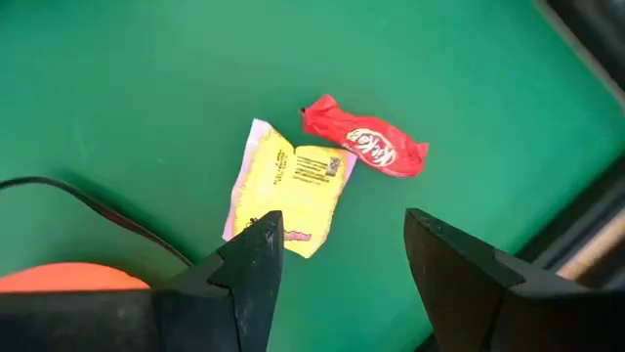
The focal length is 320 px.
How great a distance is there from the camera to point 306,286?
0.241m

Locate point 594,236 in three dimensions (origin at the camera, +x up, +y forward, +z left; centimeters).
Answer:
(-4.6, 23.3, -21.0)

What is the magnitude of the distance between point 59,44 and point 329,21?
0.176m

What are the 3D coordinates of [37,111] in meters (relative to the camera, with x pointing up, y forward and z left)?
(0.041, 0.209, 0.183)

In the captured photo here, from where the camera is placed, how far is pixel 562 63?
22.0 cm

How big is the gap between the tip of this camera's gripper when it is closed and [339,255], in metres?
0.136

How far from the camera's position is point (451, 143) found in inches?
8.92

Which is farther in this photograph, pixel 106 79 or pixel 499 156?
pixel 499 156

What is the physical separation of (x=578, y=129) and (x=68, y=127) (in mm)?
359

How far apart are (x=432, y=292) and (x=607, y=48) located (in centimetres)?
23.3

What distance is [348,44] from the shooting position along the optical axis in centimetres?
21.1

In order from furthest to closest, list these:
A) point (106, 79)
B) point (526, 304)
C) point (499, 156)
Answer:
point (499, 156) > point (106, 79) > point (526, 304)

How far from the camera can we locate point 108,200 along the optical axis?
0.222 metres

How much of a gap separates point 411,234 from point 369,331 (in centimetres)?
18.7

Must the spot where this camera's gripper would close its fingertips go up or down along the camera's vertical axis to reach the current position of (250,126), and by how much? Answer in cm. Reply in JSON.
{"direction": "up", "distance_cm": 5.1}

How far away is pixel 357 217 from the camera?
23.3 cm

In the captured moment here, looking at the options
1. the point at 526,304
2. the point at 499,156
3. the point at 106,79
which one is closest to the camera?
the point at 526,304

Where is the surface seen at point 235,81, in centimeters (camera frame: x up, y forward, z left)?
(6.2, 21.2, 5.1)

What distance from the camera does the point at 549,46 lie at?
0.713ft

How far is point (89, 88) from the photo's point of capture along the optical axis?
208mm

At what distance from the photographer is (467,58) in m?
0.216

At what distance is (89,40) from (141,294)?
0.230 meters

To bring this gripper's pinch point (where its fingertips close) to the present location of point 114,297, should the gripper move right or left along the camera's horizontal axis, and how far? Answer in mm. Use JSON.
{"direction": "left", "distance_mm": 33}

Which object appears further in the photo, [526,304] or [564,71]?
[564,71]

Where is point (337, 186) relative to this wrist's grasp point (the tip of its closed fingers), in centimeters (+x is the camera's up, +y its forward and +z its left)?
(1.0, 11.1, -0.7)

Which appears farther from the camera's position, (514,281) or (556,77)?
(556,77)

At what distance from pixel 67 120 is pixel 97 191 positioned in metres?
0.050
